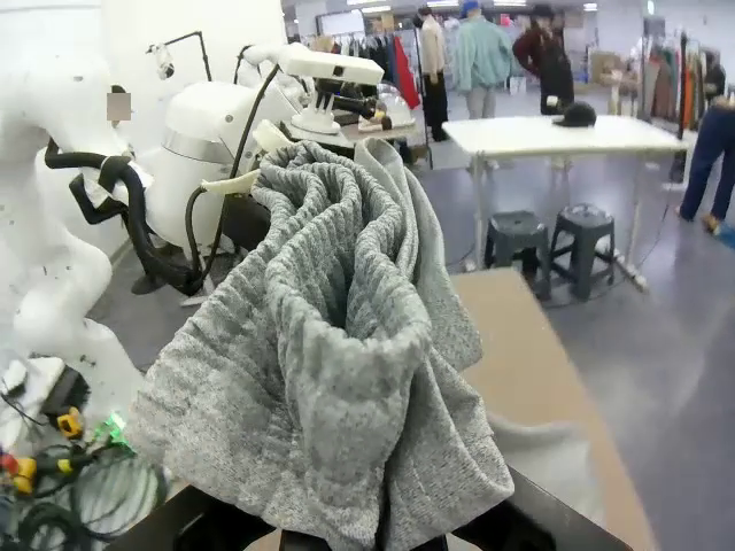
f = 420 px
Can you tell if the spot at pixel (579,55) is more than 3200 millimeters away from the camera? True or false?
True
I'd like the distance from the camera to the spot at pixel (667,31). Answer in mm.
Around 4272 millimeters.
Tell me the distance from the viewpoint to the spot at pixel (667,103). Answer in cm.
That's 340.5 centimeters.
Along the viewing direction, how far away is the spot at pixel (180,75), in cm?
That's 208.1 centimeters.
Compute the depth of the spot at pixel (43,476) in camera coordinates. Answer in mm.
About 669 millimeters.
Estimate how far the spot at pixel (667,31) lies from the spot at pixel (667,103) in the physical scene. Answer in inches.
Estimated: 98.3 inches.
